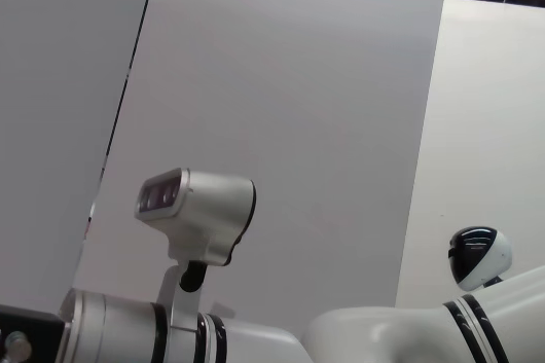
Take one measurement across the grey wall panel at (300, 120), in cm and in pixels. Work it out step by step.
True size ~ 39.5 cm
Edge pixels: (126, 92), (419, 139)
Apparent size = sqrt((419 - 126)**2 + (139 - 92)**2) = 297 px
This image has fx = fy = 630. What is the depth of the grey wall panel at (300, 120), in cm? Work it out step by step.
Depth = focal length * true size / apparent size = 630 * 39.5 / 297 = 83.8 cm
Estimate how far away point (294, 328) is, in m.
0.761
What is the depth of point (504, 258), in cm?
195.6
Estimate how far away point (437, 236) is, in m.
2.719
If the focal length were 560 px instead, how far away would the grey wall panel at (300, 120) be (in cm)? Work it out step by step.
Depth = focal length * true size / apparent size = 560 * 39.5 / 297 = 74.5 cm
